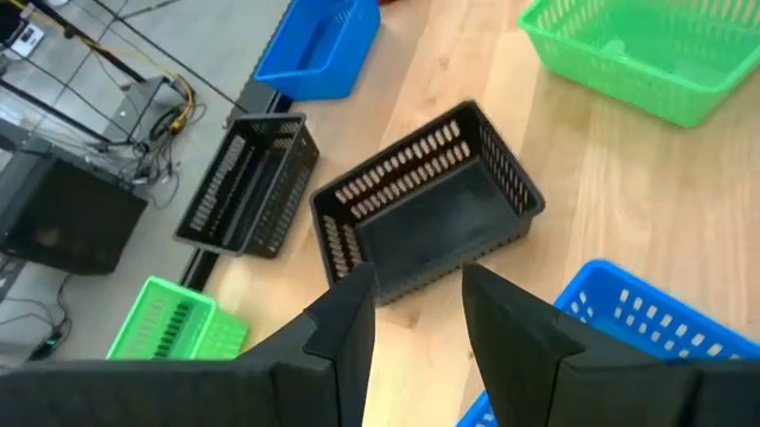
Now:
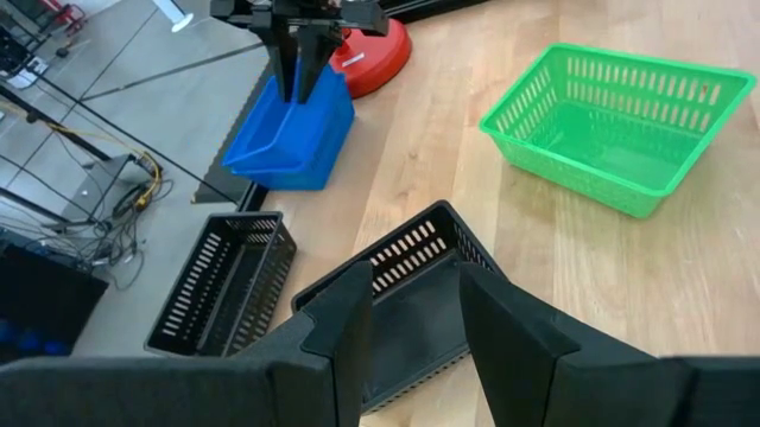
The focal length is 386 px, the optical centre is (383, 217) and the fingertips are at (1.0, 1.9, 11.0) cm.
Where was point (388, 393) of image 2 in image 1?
[399, 287]
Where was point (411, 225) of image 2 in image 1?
[435, 126]
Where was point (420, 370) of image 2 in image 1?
[432, 267]
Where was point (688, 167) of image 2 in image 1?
[753, 61]
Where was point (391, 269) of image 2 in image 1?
[411, 173]
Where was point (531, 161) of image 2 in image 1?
[570, 63]
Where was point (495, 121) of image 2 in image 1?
[537, 17]
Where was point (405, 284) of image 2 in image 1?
[425, 189]
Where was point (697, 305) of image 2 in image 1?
[733, 217]
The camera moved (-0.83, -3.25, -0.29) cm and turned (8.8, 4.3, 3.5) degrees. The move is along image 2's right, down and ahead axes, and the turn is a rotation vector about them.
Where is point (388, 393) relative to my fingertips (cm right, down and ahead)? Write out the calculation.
In image 1: (399, 287)
Lens distortion: small
Corrected for the turn = (399, 287) rotated by (-8.8, -4.3, -3.5) degrees = (376, 350)
Disparity in y = 350 - 393 = -43 px
Pixels from centre = 350 - 217 = 133 px
Depth = (focal length * move down - pixels from centre * move ahead) / disparity = (386 * (-3.25) - 133 * (-0.29)) / (-43) = (-1254.5 - (-38.57)) / (-43) = -1215.93 / (-43) = 28.3 cm
Right of the camera ~ 0.4 cm
Down from the camera ~ 13.1 cm
Offset = (right, down, depth) - fingertips = (0.4, 13.1, 28.3) - (1.0, 1.9, 11.0) = (-0.6, 11.2, 17.3) cm
Between the fingers? no
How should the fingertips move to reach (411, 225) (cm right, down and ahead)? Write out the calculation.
In image 1: (435, 126)
Lens distortion: small
Corrected for the turn = (435, 126) rotated by (-8.8, -4.3, -3.5) degrees = (401, 185)
Disparity in y = 185 - 225 = -40 px
Pixels from centre = 185 - 217 = -32 px
Depth = (focal length * move down - pixels from centre * move ahead) / disparity = (386 * (-3.25) - (-32) * (-0.29)) / (-40) = (-1254.5 - 9.28) / (-40) = -1263.78 / (-40) = 31.6 cm
Right of the camera = (x - centre x) * depth / focal length = (411 - 383) * 31.6 / 386 = 2.3 cm
Down from the camera = (y - centre y) * depth / focal length = (225 - 217) * 31.6 / 386 = 0.7 cm
Offset = (right, down, depth) - fingertips = (2.3, 0.7, 31.6) - (1.0, 1.9, 11.0) = (1.3, -1.2, 20.6) cm
Between the fingers? no
